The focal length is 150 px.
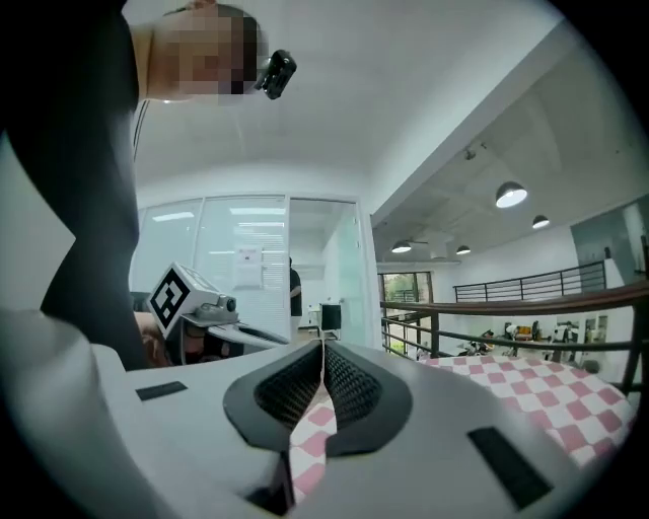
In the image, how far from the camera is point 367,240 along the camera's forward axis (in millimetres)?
1887

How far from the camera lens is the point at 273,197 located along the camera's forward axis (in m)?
1.802

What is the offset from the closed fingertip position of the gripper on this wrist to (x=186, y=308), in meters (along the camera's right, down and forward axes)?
(-0.139, -0.006, 0.020)

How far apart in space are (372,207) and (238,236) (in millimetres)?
1777

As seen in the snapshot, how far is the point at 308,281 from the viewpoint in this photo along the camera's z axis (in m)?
4.205

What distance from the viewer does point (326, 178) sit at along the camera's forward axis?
1.990 metres

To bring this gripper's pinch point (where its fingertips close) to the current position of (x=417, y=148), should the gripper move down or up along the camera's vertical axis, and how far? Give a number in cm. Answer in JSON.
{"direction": "up", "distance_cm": 113.1}

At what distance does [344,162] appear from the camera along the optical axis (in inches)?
82.66

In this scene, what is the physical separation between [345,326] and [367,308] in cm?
96.5

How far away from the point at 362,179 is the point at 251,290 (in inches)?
83.82

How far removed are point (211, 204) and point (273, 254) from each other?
111.7 cm

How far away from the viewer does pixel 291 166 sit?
76.57 inches

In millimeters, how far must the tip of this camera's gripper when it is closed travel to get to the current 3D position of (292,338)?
1695

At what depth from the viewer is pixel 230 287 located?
1.510m

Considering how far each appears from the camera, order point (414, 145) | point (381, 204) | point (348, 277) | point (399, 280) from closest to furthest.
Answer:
point (414, 145), point (381, 204), point (348, 277), point (399, 280)

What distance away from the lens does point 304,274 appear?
4234 mm

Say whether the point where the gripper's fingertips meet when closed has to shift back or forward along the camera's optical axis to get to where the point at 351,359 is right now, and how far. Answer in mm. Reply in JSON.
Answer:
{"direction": "back", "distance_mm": 27}

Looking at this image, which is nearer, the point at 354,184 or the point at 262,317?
the point at 262,317

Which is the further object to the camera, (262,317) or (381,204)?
(381,204)

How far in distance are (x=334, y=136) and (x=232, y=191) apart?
184.5 centimetres

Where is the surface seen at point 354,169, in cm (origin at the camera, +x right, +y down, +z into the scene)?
(47.6, -145.2, 210.5)

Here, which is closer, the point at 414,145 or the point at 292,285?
the point at 414,145

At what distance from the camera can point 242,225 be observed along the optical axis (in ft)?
5.453

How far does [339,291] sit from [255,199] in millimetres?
2065

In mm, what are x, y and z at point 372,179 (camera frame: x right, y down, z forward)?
(713, -1222, 1993)

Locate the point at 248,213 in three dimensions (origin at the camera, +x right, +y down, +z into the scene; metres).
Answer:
(-0.905, -0.620, 1.704)

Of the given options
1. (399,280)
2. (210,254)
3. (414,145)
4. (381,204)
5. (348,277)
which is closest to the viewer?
(414,145)
